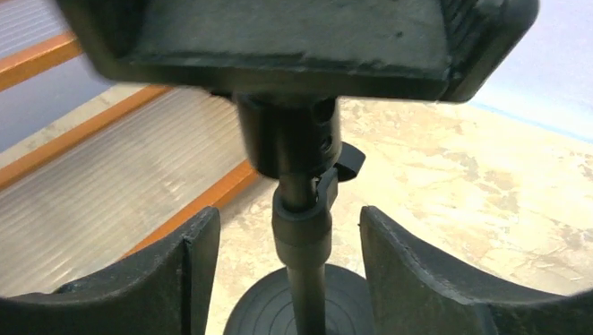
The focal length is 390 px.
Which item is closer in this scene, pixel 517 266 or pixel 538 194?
pixel 517 266

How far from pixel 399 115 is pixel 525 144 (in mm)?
117

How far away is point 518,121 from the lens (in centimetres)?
37.8

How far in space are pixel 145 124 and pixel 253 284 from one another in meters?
0.216

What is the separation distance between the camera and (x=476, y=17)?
62 mm

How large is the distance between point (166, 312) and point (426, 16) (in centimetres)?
8.1

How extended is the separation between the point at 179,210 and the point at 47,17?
0.581 feet

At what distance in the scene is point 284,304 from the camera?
0.241 metres

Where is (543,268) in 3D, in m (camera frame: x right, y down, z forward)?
(0.172, 0.070, 0.268)

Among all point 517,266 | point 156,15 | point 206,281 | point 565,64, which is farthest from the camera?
point 565,64

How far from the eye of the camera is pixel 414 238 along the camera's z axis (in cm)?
10.7

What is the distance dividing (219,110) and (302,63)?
14.08 inches

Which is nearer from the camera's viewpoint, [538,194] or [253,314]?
[253,314]

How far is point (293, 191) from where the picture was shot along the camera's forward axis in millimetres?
119

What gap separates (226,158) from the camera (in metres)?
0.359

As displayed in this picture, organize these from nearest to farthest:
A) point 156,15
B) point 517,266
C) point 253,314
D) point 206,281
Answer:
point 156,15 → point 206,281 → point 253,314 → point 517,266

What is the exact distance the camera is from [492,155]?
1.144 feet

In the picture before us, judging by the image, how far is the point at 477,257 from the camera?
27.7 centimetres

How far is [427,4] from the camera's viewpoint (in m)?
0.072

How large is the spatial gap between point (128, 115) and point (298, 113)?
360 mm

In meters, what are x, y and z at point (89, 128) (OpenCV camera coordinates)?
(-0.204, -0.038, 0.379)

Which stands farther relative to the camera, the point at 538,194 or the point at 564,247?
the point at 538,194

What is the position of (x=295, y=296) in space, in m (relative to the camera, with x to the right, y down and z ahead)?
(-0.001, 0.060, 0.178)
